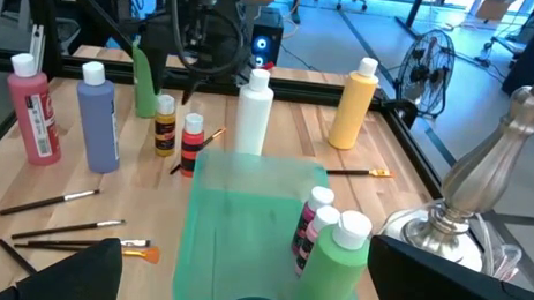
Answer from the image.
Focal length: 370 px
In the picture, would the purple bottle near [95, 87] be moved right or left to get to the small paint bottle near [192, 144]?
Right.
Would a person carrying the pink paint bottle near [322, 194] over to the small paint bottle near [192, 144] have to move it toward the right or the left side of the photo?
Left.
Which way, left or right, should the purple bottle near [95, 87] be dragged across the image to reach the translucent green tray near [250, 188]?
Right.
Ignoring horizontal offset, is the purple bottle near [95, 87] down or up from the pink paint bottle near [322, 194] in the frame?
Up.
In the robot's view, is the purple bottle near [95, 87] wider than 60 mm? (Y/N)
N.
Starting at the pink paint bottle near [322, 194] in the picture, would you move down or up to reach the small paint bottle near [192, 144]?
Up.
